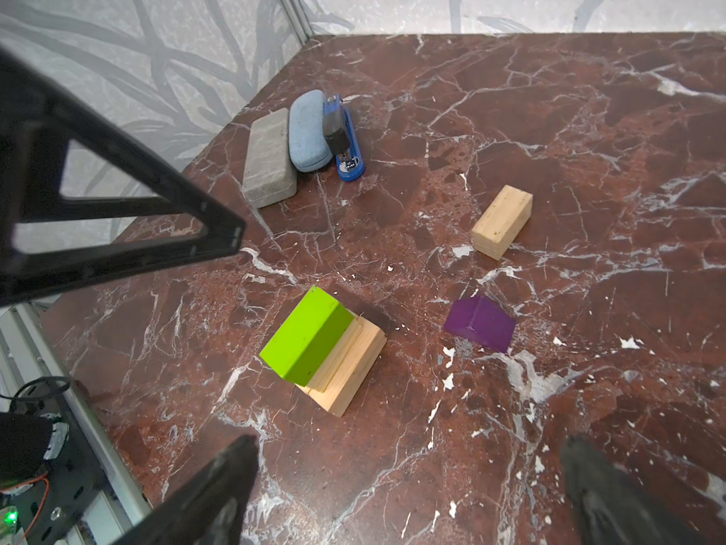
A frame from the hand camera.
| the stapler @ (340, 135) / the purple block @ (479, 320) distance | 27.1 centimeters |
| far object the green block @ (297, 349) vs the purple block @ (479, 320) | the purple block |
| grip width for the green block @ (297, 349) | 3.9 centimeters |
| depth to the stapler | 37.6 centimeters |
